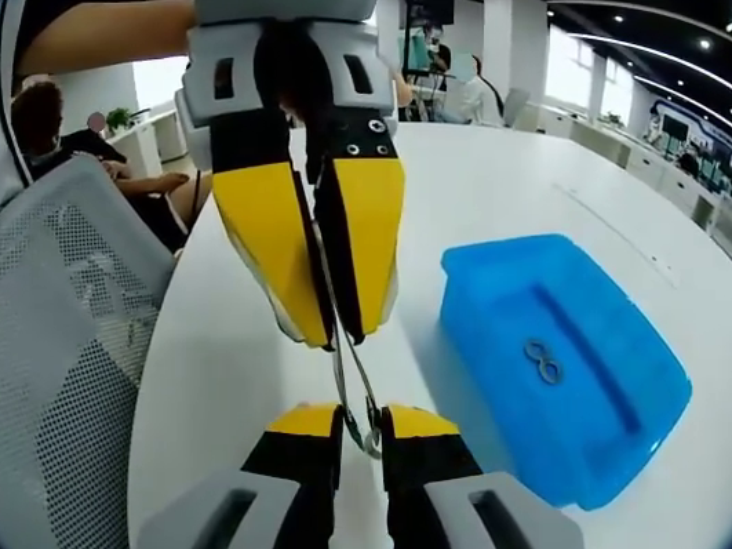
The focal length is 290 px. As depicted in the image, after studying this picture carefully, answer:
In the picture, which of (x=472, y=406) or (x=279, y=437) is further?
(x=472, y=406)

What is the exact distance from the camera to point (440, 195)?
1.187 feet

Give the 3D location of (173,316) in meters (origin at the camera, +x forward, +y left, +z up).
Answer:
(0.198, 0.156, -0.034)

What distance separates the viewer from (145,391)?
0.474 feet

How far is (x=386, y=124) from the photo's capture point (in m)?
0.083

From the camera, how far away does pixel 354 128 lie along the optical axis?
8.0 cm

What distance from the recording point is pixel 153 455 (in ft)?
0.368

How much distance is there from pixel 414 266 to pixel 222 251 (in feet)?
0.610

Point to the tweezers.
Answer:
(352, 375)

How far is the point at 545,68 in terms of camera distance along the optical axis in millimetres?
2904

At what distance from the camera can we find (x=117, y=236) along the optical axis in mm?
200

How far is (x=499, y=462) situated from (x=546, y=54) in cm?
501.5

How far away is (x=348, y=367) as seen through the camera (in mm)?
172

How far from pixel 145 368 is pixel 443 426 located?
0.199 meters

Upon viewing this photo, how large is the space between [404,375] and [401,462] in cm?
10.3

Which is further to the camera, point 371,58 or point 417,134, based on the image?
point 417,134

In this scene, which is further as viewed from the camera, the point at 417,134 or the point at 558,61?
the point at 558,61

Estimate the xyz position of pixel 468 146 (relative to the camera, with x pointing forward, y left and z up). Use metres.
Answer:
(0.565, -0.222, 0.278)
